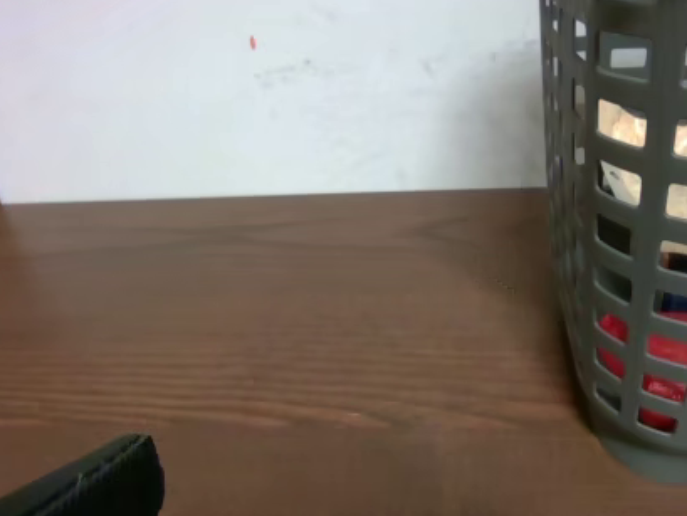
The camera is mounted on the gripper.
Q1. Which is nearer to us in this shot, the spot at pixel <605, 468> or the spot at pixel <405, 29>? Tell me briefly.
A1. The spot at pixel <605, 468> is closer.

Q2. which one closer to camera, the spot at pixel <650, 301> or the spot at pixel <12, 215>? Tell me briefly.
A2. The spot at pixel <650, 301> is closest.

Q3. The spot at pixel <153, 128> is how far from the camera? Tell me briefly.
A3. About 0.649 meters from the camera.

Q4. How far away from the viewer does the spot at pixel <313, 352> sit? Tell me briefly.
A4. It's 0.396 meters away.

